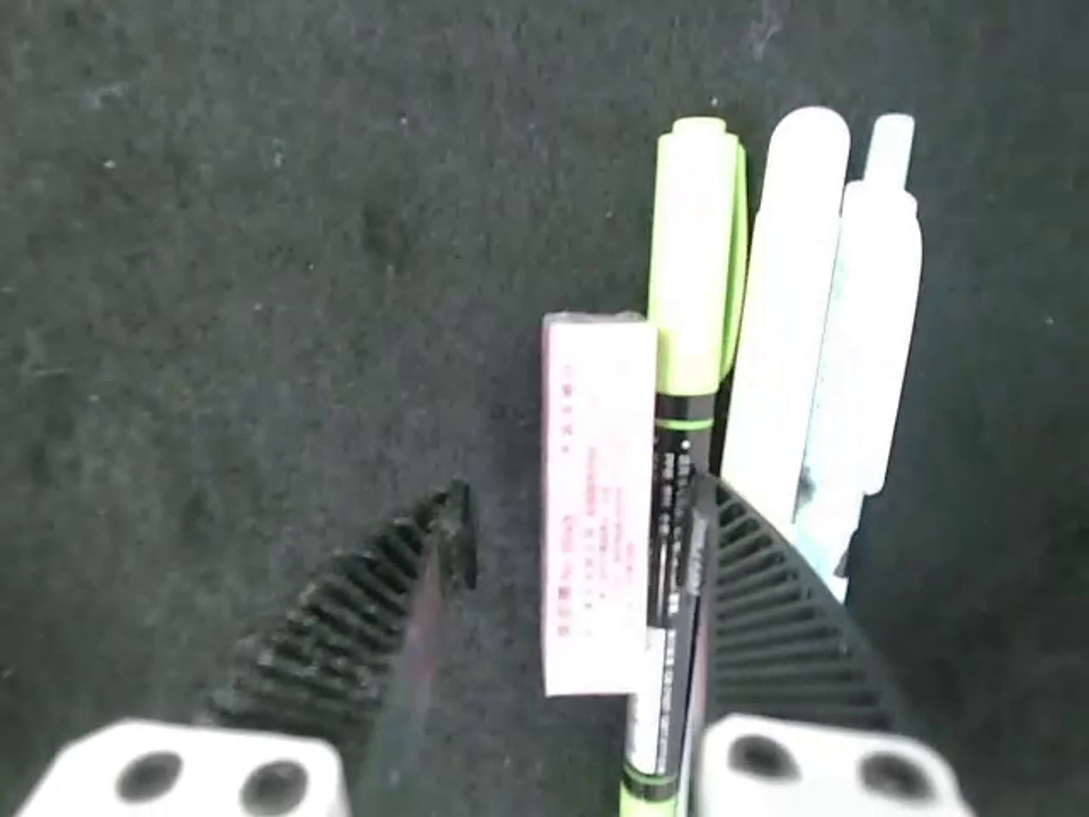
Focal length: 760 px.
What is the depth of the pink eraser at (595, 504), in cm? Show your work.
Real size ~ 1.6 cm
Edges: (544, 504), (649, 505)
Size in pixels = sqrt((649 - 544)**2 + (505 - 504)**2) = 105 px
Distance = focal length * real size / size in pixels = 760 * 1.6 / 105 = 11.6 cm
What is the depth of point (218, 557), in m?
0.134
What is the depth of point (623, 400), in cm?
11.3
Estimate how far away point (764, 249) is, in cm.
11.6
